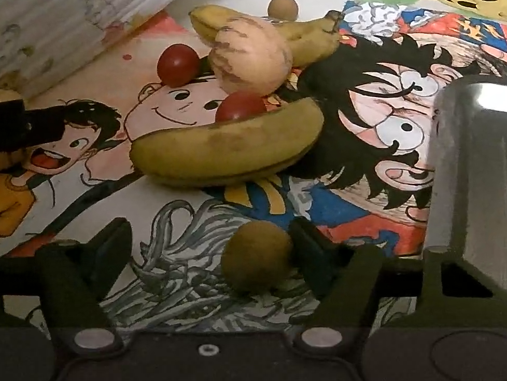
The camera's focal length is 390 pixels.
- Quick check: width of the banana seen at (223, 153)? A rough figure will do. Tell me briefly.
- 3 centimeters wide.
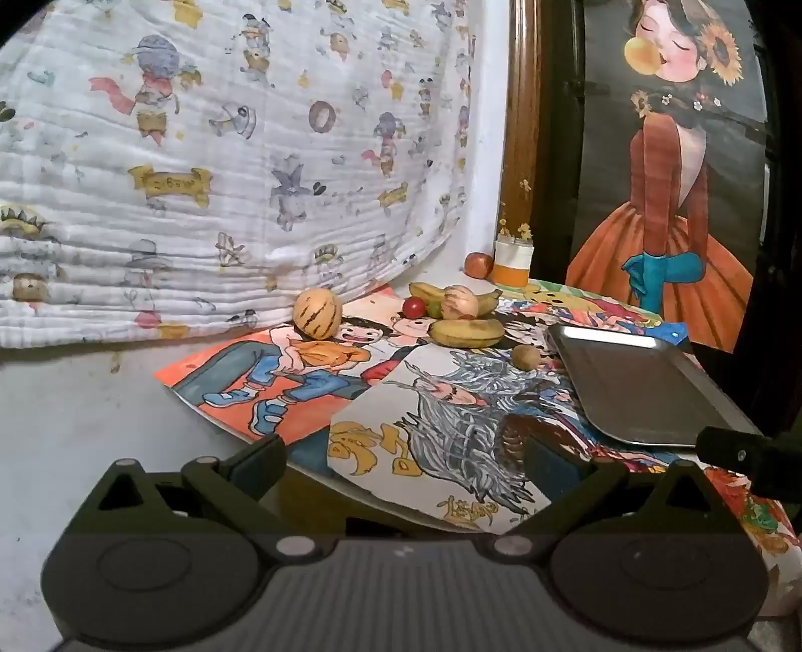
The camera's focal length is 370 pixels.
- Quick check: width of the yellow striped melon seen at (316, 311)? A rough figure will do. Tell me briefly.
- 5 centimeters wide.
